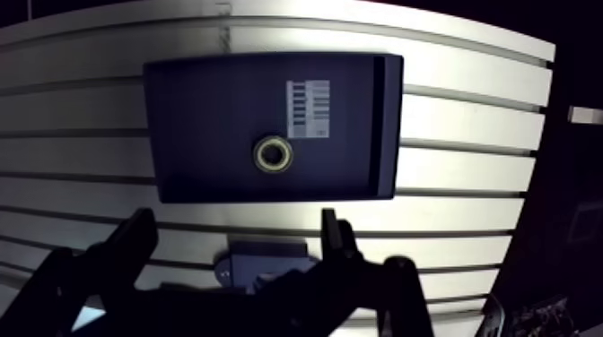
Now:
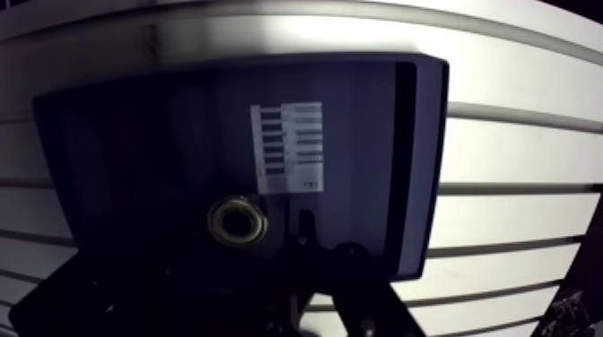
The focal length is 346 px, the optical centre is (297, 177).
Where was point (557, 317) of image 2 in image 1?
[542, 323]
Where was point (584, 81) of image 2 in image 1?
[511, 73]
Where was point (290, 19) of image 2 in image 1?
[311, 31]
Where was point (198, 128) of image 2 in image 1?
[252, 93]
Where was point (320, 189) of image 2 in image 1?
[327, 136]
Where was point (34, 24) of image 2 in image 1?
[136, 17]
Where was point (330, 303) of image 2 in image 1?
hidden
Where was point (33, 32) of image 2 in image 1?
[133, 22]
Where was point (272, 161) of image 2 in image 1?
[298, 116]
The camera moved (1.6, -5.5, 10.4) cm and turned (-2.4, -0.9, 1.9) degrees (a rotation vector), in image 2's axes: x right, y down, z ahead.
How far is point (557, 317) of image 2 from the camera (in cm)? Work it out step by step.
In image 1: (542, 323)
Lens distortion: too large to triangulate
Estimated depth ≈ 147.0 cm
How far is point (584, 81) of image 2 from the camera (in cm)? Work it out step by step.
In image 1: (511, 73)
Lens distortion: too large to triangulate
Estimated depth ≈ 16.5 cm
